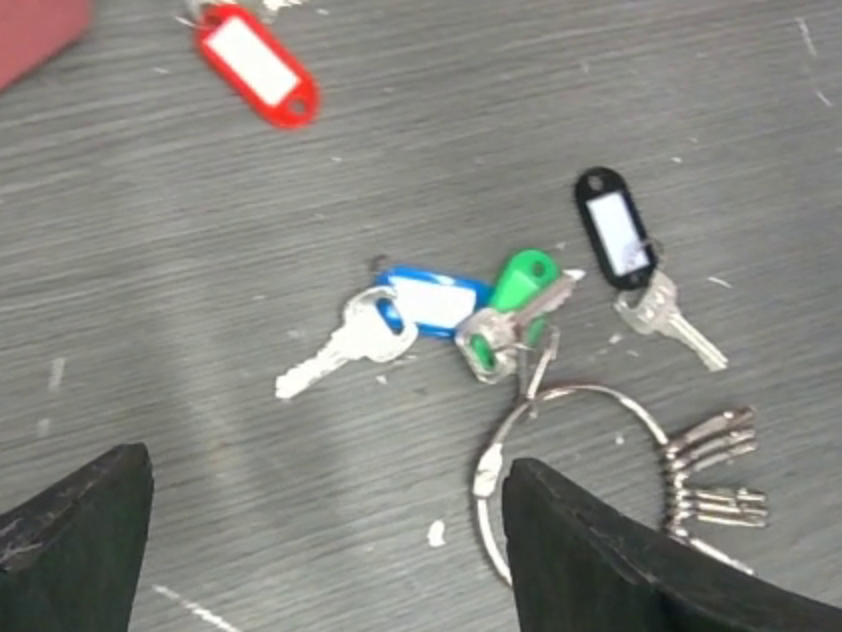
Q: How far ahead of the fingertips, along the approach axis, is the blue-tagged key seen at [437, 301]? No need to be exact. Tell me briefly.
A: 11cm in the pointing direction.
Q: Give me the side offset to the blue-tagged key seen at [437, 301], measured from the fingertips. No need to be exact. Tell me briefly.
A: 4cm to the right, approximately.
